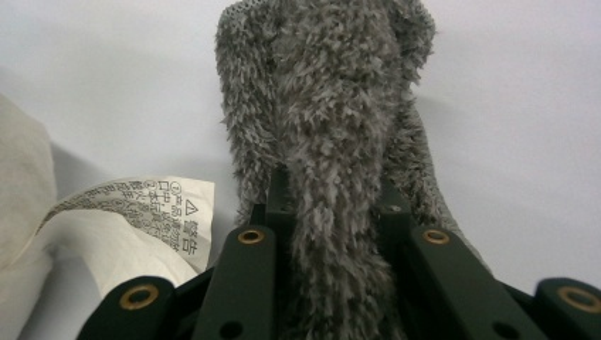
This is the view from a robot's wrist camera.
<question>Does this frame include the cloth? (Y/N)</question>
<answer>Y.</answer>
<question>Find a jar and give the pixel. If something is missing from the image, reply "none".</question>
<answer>none</answer>
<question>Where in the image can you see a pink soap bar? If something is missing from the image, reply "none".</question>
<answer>none</answer>
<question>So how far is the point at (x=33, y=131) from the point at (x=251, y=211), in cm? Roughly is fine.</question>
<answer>~9 centimetres.</answer>
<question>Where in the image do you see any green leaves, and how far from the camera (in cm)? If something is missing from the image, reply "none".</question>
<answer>none</answer>
